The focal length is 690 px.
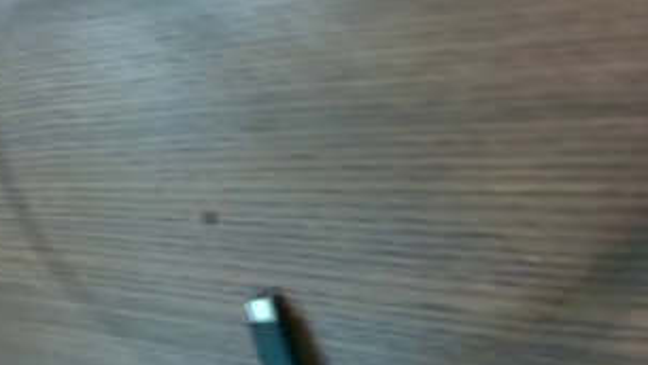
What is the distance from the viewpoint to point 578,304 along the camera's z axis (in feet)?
0.521

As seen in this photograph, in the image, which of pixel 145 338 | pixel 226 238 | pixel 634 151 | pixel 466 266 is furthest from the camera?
pixel 145 338

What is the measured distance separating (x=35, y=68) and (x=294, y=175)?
91 millimetres

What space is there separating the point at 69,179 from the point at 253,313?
74 millimetres

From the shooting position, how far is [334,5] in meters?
0.159

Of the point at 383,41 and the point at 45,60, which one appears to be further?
the point at 45,60

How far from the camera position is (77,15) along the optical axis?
0.620 ft

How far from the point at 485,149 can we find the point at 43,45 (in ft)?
0.426

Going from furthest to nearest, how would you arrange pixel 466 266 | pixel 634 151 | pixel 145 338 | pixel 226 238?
pixel 145 338 > pixel 226 238 > pixel 466 266 > pixel 634 151

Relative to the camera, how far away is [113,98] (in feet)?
0.632

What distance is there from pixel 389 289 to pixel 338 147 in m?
0.038

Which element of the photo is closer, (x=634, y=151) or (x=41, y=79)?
(x=634, y=151)

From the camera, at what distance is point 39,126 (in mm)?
208

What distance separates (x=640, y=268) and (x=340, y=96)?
7.2 centimetres

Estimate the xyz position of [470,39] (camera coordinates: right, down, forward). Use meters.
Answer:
(0.030, -0.030, 0.150)

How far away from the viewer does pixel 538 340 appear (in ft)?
0.540

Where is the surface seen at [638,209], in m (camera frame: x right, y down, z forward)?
(0.062, 0.005, 0.148)

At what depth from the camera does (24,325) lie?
24.3 cm

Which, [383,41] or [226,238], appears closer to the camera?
[383,41]

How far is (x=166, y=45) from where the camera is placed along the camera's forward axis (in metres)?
0.180

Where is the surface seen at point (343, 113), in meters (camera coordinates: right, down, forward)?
(0.004, -0.016, 0.166)

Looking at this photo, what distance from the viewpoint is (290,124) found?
173 millimetres

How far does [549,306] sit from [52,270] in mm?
157
